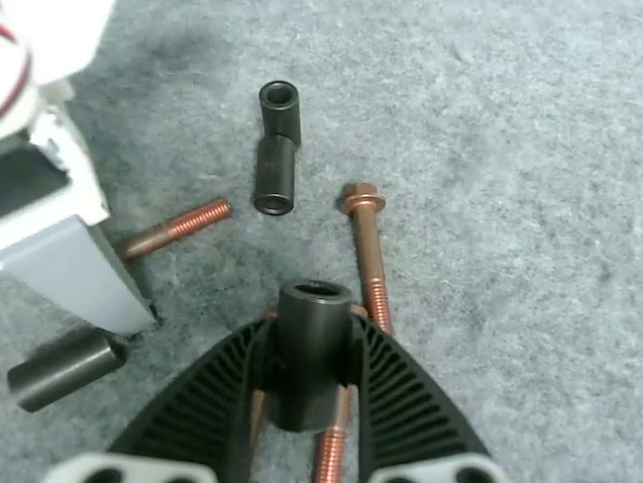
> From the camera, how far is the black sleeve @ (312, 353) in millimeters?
118 mm
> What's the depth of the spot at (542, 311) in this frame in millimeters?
189 mm
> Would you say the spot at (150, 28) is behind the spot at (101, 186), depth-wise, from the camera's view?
Yes
